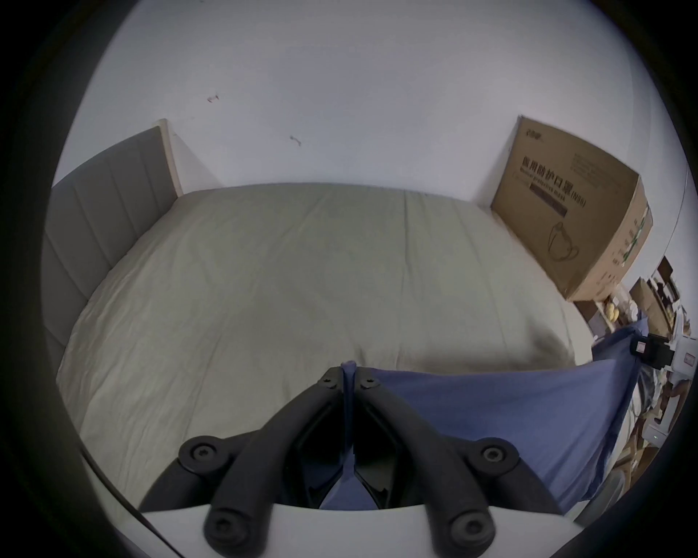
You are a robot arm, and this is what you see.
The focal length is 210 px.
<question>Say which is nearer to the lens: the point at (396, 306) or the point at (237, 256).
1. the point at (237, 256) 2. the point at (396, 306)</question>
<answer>2. the point at (396, 306)</answer>
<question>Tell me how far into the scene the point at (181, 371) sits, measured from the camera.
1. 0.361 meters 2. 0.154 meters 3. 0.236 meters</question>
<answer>3. 0.236 meters</answer>
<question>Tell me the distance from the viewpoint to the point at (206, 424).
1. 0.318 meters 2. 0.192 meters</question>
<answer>2. 0.192 meters</answer>
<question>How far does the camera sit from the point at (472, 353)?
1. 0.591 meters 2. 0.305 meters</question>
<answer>2. 0.305 meters</answer>
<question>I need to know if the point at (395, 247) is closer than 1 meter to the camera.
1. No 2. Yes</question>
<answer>2. Yes</answer>
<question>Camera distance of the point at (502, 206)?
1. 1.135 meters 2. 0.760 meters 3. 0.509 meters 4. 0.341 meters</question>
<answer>2. 0.760 meters</answer>
